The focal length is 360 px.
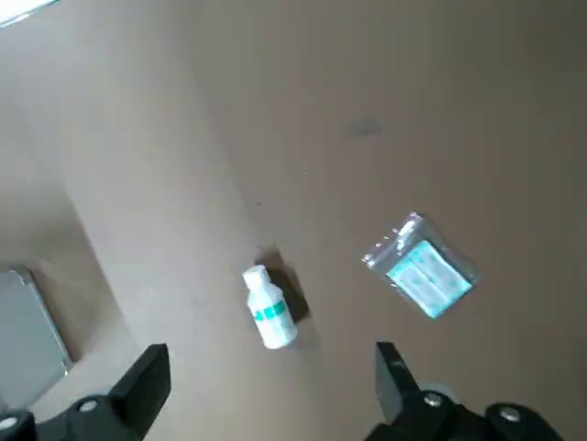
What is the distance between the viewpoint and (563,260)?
45.2 centimetres

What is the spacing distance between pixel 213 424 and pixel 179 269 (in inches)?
9.43

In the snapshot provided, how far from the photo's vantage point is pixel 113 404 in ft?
0.34

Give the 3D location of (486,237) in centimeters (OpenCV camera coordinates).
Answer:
(24.4, 2.0, 44.9)

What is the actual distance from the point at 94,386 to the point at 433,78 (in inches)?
24.26

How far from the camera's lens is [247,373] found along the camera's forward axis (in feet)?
1.64

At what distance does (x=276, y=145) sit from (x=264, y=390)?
13.38 inches

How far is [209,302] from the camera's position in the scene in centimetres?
48.0

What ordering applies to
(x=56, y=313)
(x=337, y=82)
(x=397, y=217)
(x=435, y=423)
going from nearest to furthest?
(x=435, y=423) < (x=337, y=82) < (x=397, y=217) < (x=56, y=313)

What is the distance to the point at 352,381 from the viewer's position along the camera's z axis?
496mm

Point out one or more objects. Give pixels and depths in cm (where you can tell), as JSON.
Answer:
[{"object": "disinfectant", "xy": [268, 308], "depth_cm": 43.2}, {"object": "small clear packet", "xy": [422, 271]}]

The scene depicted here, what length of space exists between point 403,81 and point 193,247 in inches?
13.07

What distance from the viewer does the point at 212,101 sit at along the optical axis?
1.407ft

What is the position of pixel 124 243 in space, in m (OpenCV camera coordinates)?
(-0.225, 0.028, 0.468)

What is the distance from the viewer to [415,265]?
0.46 m

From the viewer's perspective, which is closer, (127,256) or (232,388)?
(127,256)

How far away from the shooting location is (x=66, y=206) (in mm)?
461

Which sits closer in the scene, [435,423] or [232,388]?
[435,423]
